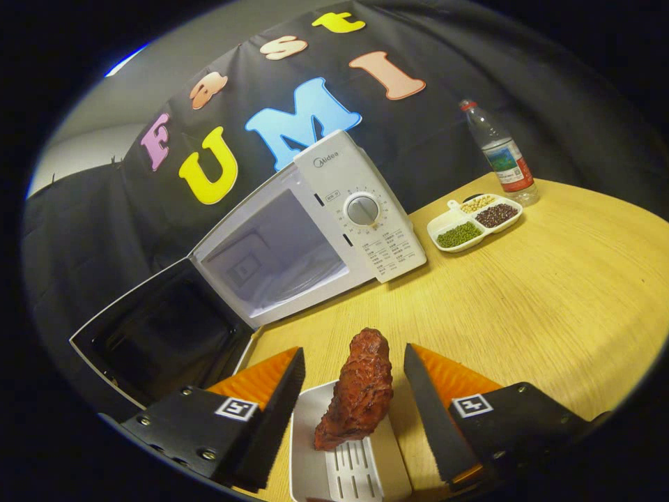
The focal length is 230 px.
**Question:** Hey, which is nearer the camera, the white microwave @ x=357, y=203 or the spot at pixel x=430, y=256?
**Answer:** The white microwave @ x=357, y=203.

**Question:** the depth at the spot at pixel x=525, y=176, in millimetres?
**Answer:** ~230 millimetres.

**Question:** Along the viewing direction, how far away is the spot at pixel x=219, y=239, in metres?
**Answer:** ~0.345 metres.

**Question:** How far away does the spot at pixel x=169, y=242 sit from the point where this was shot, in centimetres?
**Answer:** ~89.7 centimetres.

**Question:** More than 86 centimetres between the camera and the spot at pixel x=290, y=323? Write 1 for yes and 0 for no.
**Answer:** 0

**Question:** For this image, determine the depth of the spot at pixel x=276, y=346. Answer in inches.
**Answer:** ~13.8 inches.

